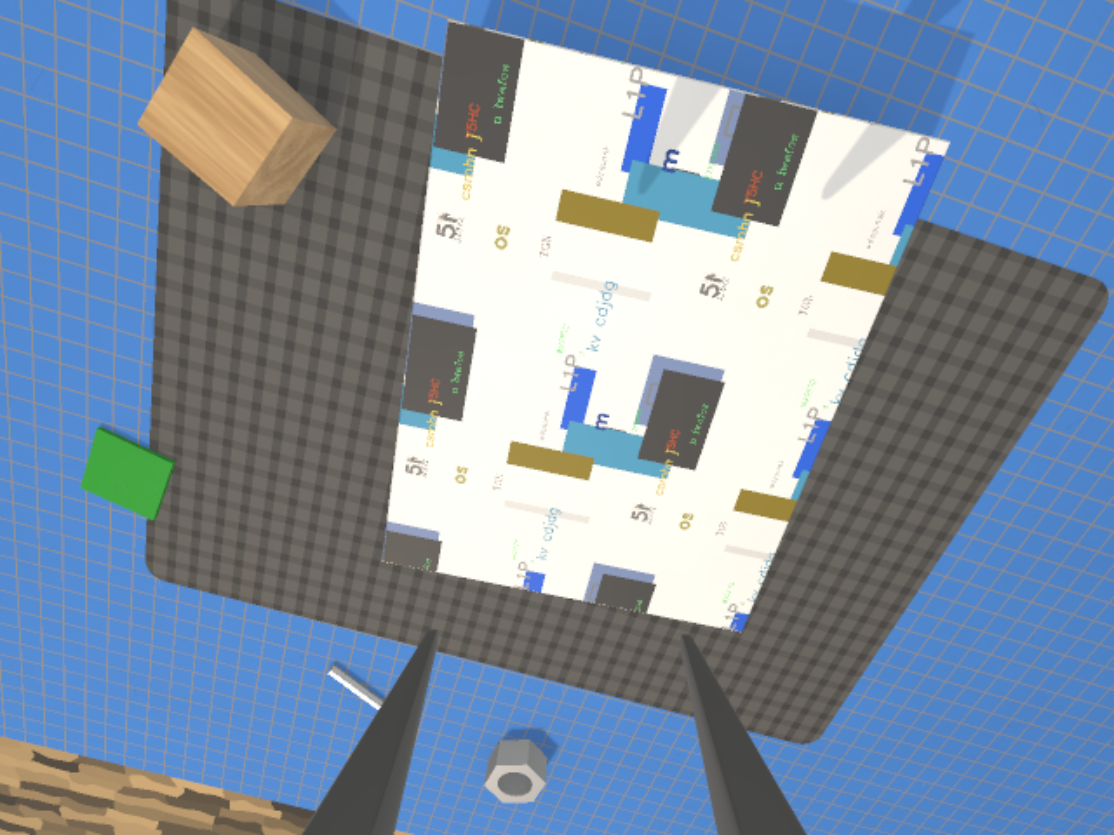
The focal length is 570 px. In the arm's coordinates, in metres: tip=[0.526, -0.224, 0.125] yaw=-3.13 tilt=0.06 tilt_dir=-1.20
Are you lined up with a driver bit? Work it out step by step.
Driver bit: at (355, 686)
Going straight down, the gripper lands at: (566, 441)
Offset right in the picture: about -0.144 m
Offset up in the picture: about -0.213 m
Picture right, in the arm's axes = (cos(yaw), sin(yaw)) = (cos(-3.13), sin(-3.13)) = (-1.000, -0.012)
Picture up, in the arm's axes = (-sin(yaw), cos(yaw)) = (0.012, -1.000)
Move = offset right * picture right + offset up * picture up = -0.144 * (-1.000, -0.012) + (-0.213) * (0.012, -1.000) = (0.141, 0.215) m
Goal = tip + move = (0.526, -0.224) + (0.141, 0.215) = (0.667, -0.009) m
Distance to move = sqrt(0.141^2 + 0.215^2) = 0.257 m
Lined up (within 0.02 m)? 0.257 >= 0.02, so no
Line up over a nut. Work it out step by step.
Nut: at (516, 761)
Going straight down, the gripper lands at: (566, 441)
Offset right in the picture: about -0.032 m
Offset up in the picture: about -0.265 m
Picture right, in the arm's axes = (cos(yaw), sin(yaw)) = (cos(-3.13), sin(-3.13)) = (-1.000, -0.012)
Picture up, in the arm's axes = (-sin(yaw), cos(yaw)) = (0.012, -1.000)
Move = offset right * picture right + offset up * picture up = -0.032 * (-1.000, -0.012) + (-0.265) * (0.012, -1.000) = (0.029, 0.265) m
Goal = tip + move = (0.526, -0.224) + (0.029, 0.265) = (0.555, 0.041) m
Distance to move = sqrt(0.029^2 + 0.265^2) = 0.267 m
Lined up before moving (within 0.02 m)? 0.267 >= 0.02, so no
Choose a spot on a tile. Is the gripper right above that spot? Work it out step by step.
Tile: at (127, 474)
Going straight down, the gripper lands at: (566, 441)
Offset right in the picture: about -0.265 m
Offset up in the picture: about -0.051 m
Picture right, in the arm's axes = (cos(yaw), sin(yaw)) = (cos(-3.13), sin(-3.13)) = (-1.000, -0.012)
Picture up, in the arm's axes = (-sin(yaw), cos(yaw)) = (0.012, -1.000)
Move = offset right * picture right + offset up * picture up = -0.265 * (-1.000, -0.012) + (-0.051) * (0.012, -1.000) = (0.264, 0.054) m
Goal = tip + move = (0.526, -0.224) + (0.264, 0.054) = (0.790, -0.170) m
Distance to move = sqrt(0.264^2 + 0.054^2) = 0.269 m
Lined up (within 0.02 m)? 0.269 >= 0.02, so no
